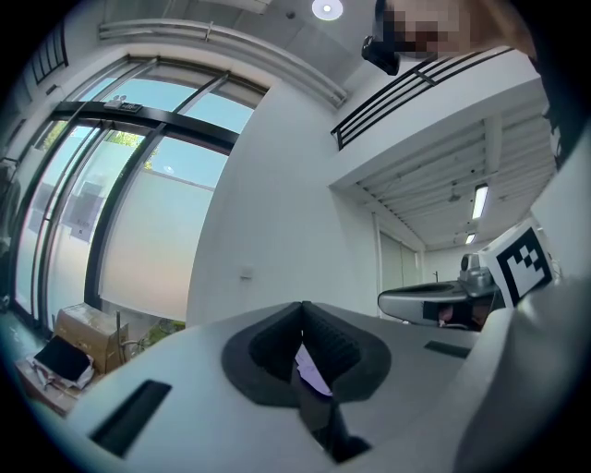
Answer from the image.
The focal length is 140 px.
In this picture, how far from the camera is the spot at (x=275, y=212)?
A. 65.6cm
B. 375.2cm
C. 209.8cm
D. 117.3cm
D

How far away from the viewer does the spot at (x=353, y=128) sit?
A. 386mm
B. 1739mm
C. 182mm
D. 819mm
B

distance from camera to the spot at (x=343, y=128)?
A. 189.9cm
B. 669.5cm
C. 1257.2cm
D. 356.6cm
A

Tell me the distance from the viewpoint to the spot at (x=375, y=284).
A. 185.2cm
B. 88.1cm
A

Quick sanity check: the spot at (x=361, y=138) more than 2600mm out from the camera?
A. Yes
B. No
B

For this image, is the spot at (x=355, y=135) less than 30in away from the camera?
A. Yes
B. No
B

